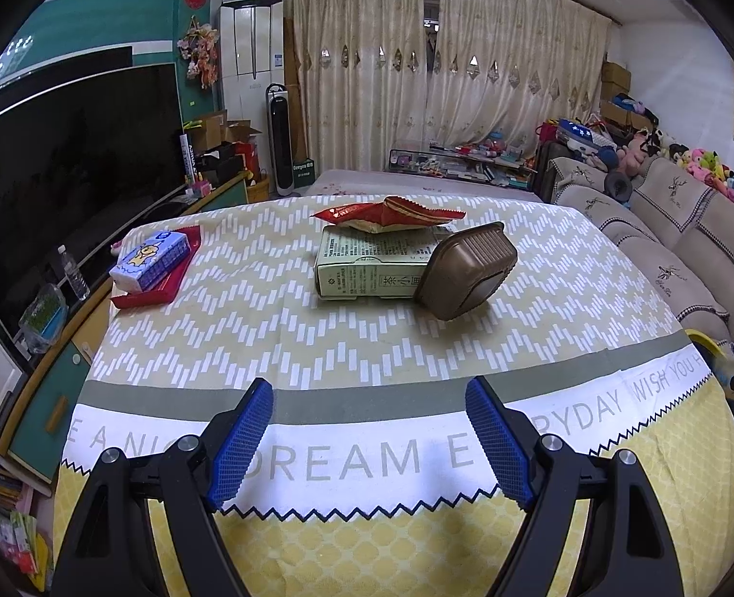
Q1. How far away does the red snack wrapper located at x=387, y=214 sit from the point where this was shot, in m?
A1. 0.202 m, roughly.

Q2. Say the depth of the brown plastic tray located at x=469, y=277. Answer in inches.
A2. Looks like 6.4 in.

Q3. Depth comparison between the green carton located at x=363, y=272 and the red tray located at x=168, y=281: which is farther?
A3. Looks like the red tray.

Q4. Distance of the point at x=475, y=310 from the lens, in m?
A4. The depth is 0.212 m.

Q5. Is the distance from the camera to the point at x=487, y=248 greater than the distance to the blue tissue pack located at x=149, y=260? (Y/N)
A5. N

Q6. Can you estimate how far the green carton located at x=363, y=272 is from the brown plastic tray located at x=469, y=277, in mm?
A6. That's roughly 71 mm.

